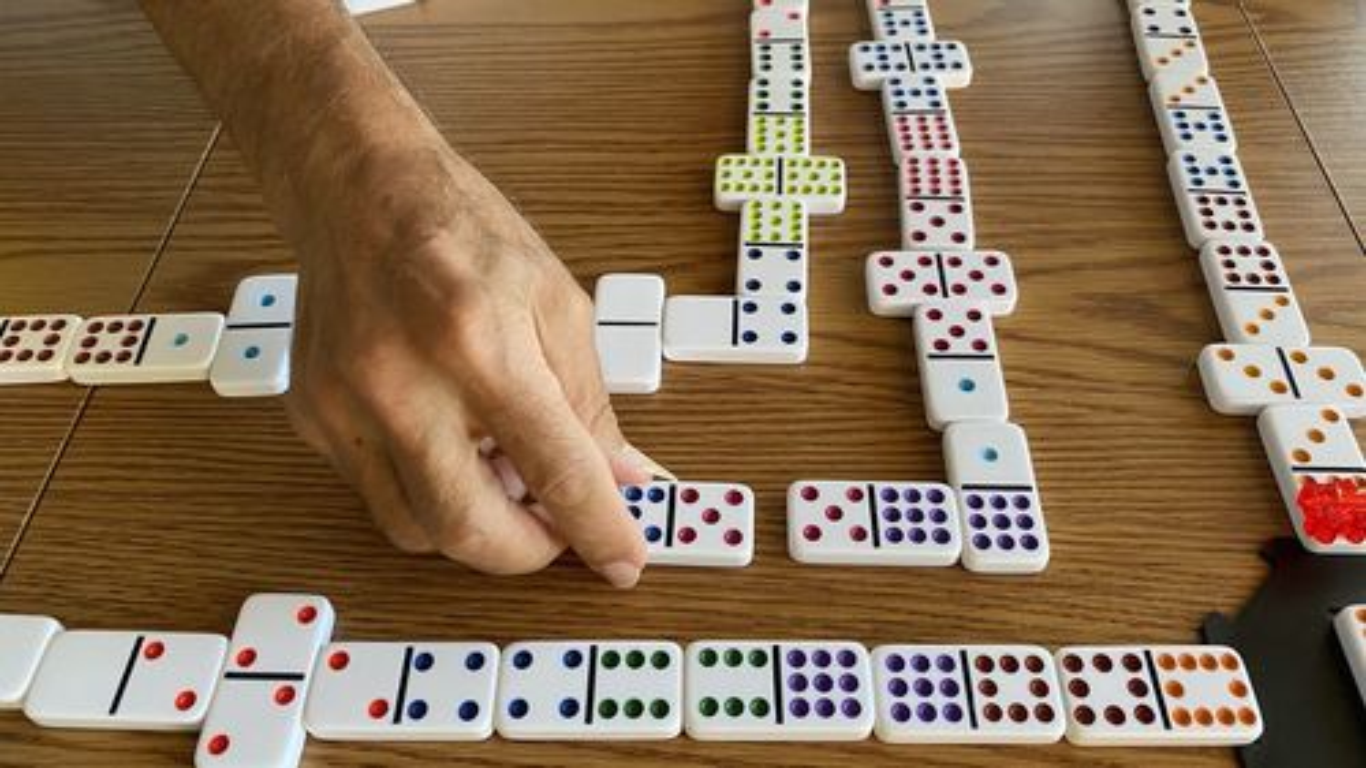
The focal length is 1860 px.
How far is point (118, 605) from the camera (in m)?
0.514
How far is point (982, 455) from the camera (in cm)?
53.7
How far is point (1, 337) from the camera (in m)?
0.579
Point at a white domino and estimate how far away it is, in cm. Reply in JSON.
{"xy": [1157, 695], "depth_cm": 48.5}
